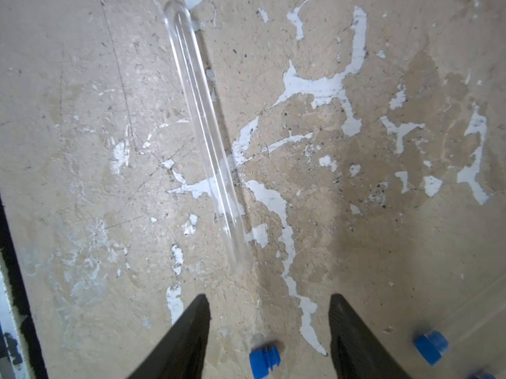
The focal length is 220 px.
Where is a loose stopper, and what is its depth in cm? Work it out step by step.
Location: (264, 358)
Edge pixels: (250, 365), (280, 357)
Size in pixels = √((280 − 250)² + (365 − 357)²) = 31 px
Physical size ≈ 2.1 cm
Depth = focal length × physical size ÷ size in pixels = 220 × 2.1 ÷ 31 = 14.9 cm
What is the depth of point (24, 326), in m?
0.147
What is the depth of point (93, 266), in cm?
14.3
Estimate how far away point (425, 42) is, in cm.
14.1
